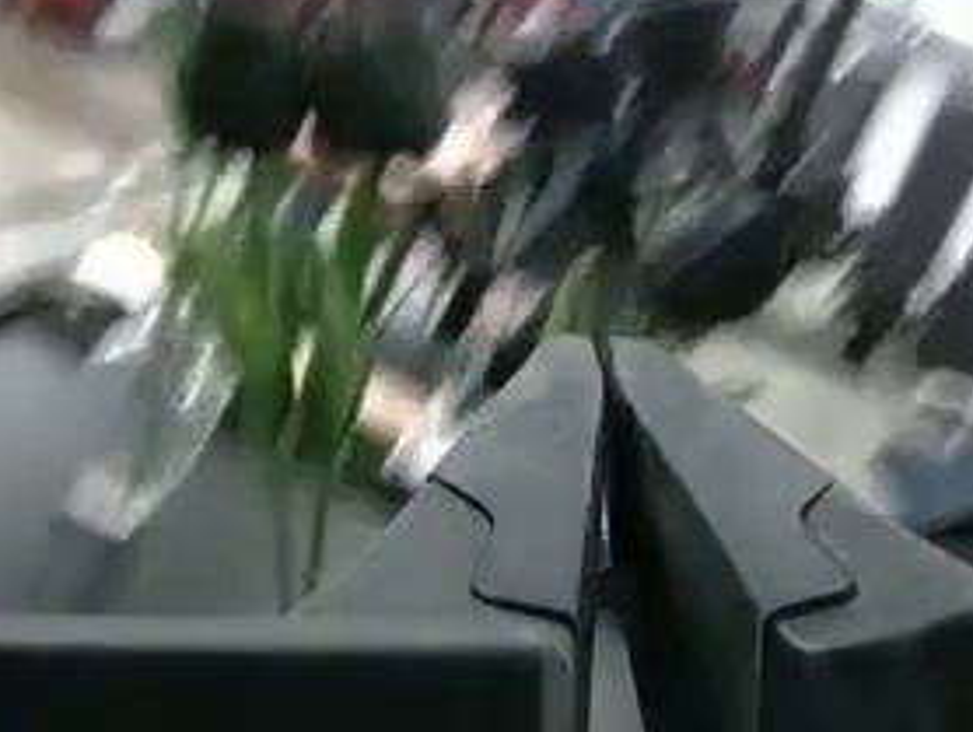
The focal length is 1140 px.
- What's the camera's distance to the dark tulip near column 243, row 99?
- about 28.1 cm
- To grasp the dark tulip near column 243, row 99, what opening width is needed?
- about 3.0 cm
